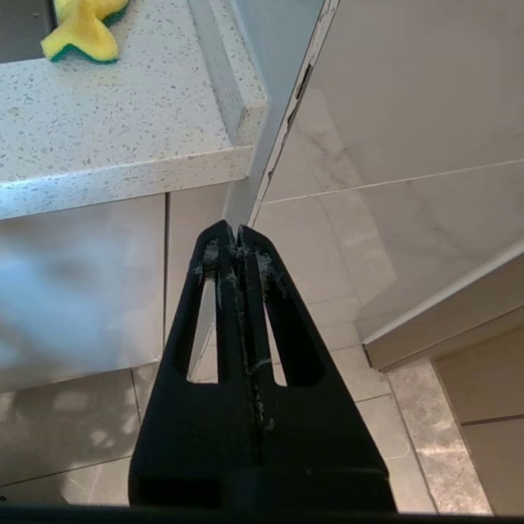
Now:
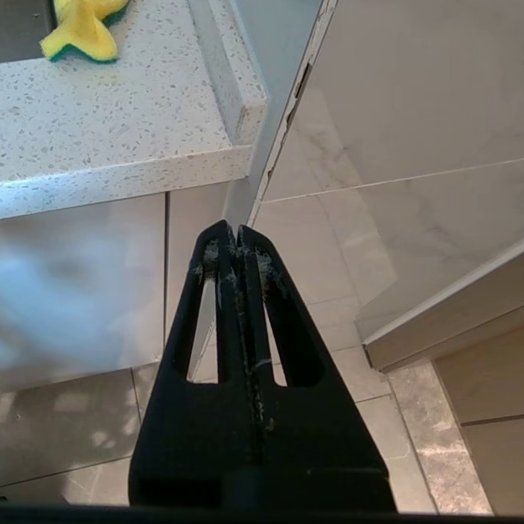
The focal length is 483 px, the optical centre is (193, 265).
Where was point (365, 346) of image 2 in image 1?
[365, 346]
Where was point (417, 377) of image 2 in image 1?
[416, 377]
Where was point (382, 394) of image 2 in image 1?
[381, 394]
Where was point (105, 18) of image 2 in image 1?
[105, 19]
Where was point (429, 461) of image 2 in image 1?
[429, 461]
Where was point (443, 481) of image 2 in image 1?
[443, 480]
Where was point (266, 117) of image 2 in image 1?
[266, 119]
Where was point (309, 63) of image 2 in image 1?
[310, 64]
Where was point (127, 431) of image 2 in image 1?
[127, 430]
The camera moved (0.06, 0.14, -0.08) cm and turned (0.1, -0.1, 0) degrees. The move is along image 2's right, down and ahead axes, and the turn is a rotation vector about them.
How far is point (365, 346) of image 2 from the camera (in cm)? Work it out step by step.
Match in image 1: (365, 346)
Lens distortion: small
Corrected for the turn = (365, 346) rotated by (-0.1, 0.1, 0) degrees = (366, 347)
Parallax in x = 366 − 365 = 1 px, too small to triangulate
Depth by eye ≈ 104.7 cm
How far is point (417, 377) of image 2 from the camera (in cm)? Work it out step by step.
Match in image 1: (416, 377)
Lens distortion: small
Corrected for the turn = (416, 377) rotated by (-0.1, 0.1, 0) degrees = (417, 378)
Parallax in y = 378 − 377 = 1 px, too small to triangulate
Depth by eye ≈ 105.8 cm
